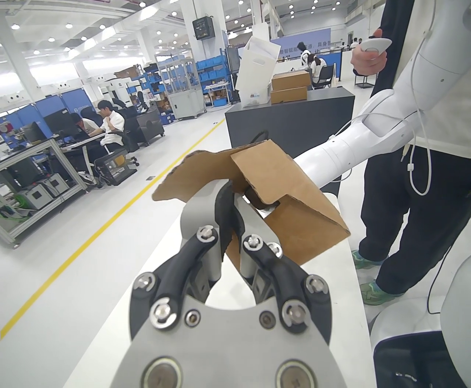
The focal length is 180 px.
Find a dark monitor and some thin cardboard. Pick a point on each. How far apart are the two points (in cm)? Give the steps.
Dark monitor: at (59, 121), depth ≈ 230.4 cm
Thin cardboard: at (314, 226), depth ≈ 13.1 cm
Gap across the image ≈ 267.5 cm
Depth gap = 230.4 - 13.1 = 217.3 cm
Total distance = sqrt(gap across the image^2 + depth gap^2) = sqrt(267.5^2 + 217.3^2) = 344.6 cm
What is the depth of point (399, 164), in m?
0.57
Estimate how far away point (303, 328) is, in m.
0.06
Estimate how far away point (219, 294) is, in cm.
43.9
